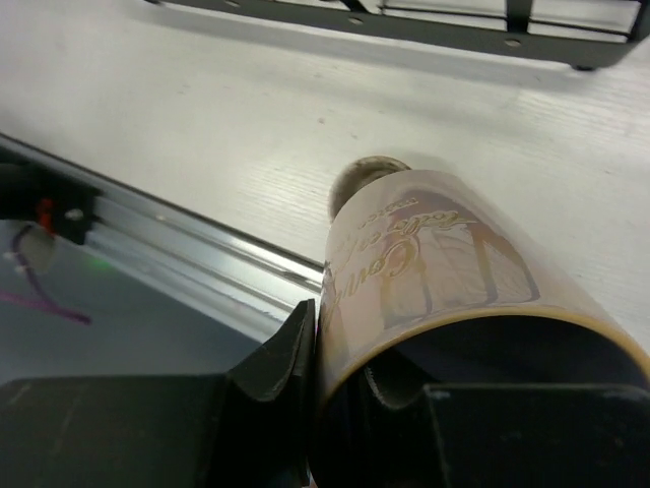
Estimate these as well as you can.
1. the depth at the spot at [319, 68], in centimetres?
About 31.7 centimetres from the camera.
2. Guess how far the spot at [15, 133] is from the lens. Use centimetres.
Estimated at 47.4 centimetres.
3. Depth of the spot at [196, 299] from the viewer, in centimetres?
40.1 centimetres from the camera.
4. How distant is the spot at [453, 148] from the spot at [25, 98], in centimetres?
Looks like 48.3 centimetres.
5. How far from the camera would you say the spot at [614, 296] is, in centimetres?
Roughly 26.6 centimetres from the viewpoint.
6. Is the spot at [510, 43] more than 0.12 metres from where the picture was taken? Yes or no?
Yes.
